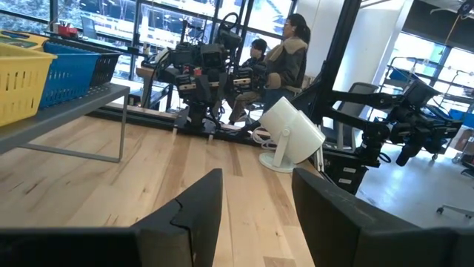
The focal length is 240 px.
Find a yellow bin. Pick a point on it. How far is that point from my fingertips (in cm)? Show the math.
Where the fingertips would meet: at (260, 177), depth ~ 11.0 cm
Yellow bin: at (25, 63), depth ~ 18.3 cm
Ahead = object depth - fingertip depth = 18.3 - 11.0 = 7.3 cm
Right of the fingertips ~ -17.4 cm
Down from the fingertips ~ -7.5 cm
Distance = sqrt(ahead**2 + right**2 + down**2) = sqrt(7.3**2 + (-17.4)**2 + (-7.5)**2) = 20.3 cm
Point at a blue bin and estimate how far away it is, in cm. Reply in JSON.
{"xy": [71, 69], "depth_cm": 26.6}
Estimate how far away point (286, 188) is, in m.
0.536
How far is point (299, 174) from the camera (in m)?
0.098
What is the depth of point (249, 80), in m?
0.578
